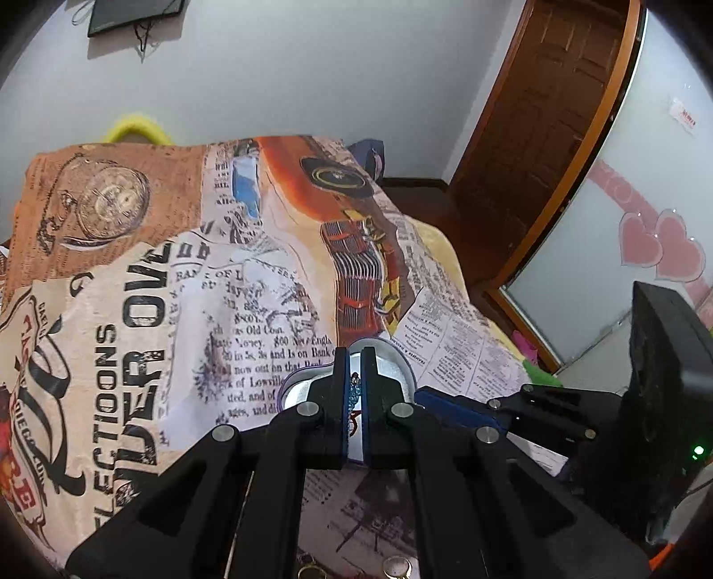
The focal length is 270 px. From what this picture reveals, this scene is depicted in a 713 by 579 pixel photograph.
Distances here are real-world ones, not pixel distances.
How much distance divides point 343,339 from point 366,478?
122 mm

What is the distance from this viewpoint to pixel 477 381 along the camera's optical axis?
234 mm

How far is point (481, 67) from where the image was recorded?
1.267 metres

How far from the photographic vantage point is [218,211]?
35.7cm

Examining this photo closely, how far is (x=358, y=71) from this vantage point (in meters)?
1.036

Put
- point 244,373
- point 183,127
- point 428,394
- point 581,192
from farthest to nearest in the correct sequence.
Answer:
point 183,127 > point 581,192 > point 244,373 > point 428,394

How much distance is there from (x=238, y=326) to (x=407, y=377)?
136mm

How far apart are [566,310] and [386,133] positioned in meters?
1.340

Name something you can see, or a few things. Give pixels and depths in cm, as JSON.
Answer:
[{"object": "wooden door", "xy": [543, 111], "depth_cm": 114.3}]

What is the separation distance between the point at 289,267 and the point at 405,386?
15.1cm

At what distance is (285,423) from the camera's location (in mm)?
69

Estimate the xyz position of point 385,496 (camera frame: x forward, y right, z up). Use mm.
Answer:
(152, 20, -148)

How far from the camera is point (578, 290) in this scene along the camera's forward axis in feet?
2.799

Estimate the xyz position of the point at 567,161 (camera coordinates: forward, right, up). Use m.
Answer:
(1.136, 1.244, 0.740)

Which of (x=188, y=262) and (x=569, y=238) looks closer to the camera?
(x=188, y=262)

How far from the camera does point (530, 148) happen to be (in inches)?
52.12

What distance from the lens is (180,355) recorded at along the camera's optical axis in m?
0.161

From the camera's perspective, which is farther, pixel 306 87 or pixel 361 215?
pixel 306 87
